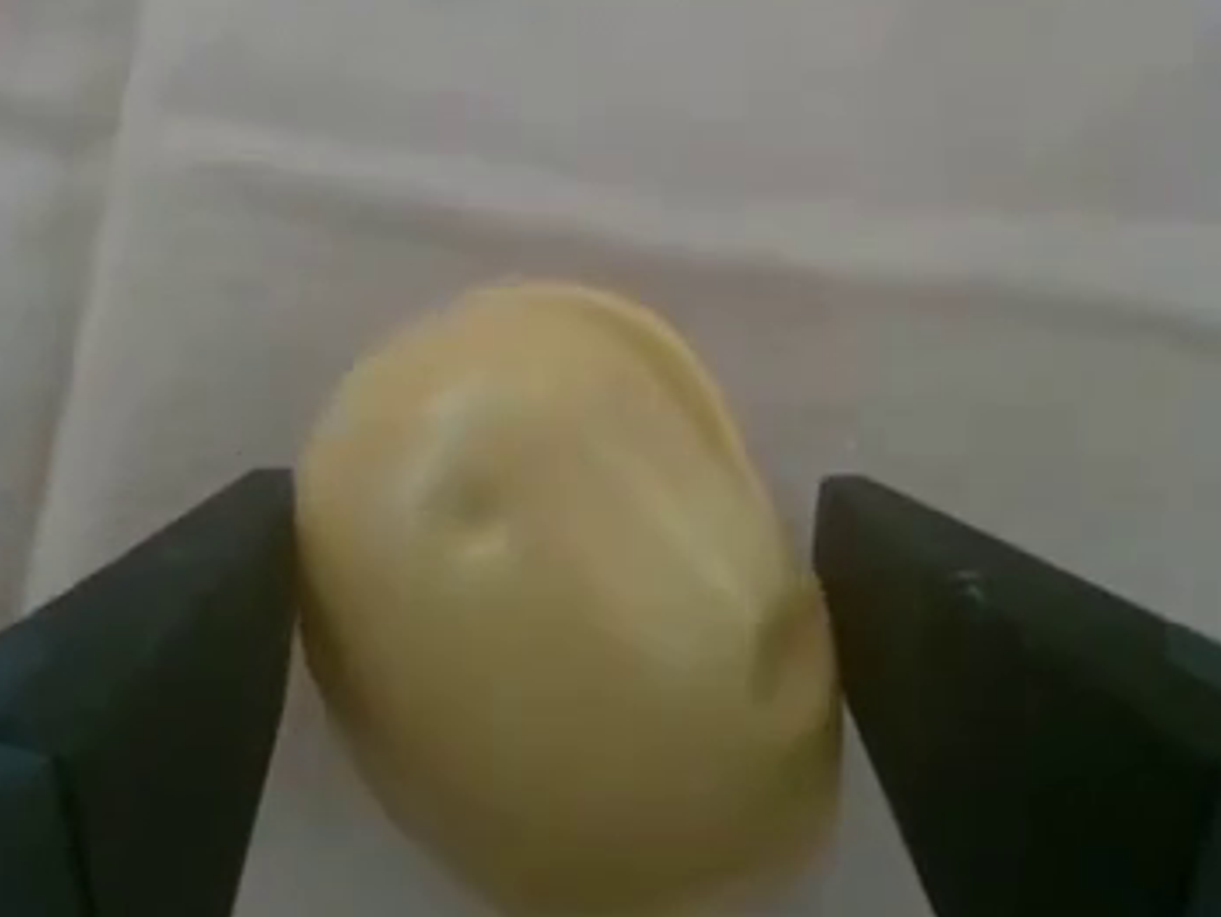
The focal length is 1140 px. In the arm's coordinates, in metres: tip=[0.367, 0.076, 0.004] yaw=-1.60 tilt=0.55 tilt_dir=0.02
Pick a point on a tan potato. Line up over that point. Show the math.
Tan potato: at (565, 600)
Spot straight below the gripper: (571, 542)
Offset right in the image ≈ -0.002 m
Offset up in the image ≈ -0.005 m
Image right, in the arm's axes = (cos(yaw), sin(yaw)) = (cos(-1.60), sin(-1.60)) = (-0.029, -1.000)
Image up, in the arm's axes = (-sin(yaw), cos(yaw)) = (1.000, -0.029)
Move = offset right × image right + offset up × image up = -0.002 × (-0.029, -1.000) + (-0.005) × (1.000, -0.029) = (-0.005, 0.002) m
New position = tip + move = (0.367, 0.076) + (-0.005, 0.002) = (0.362, 0.078) m
Distance to move = √((-0.005)² + 0.002²) = 0.005 m
Lined up already (within 0.02 m)? 0.005 < 0.02, so yes
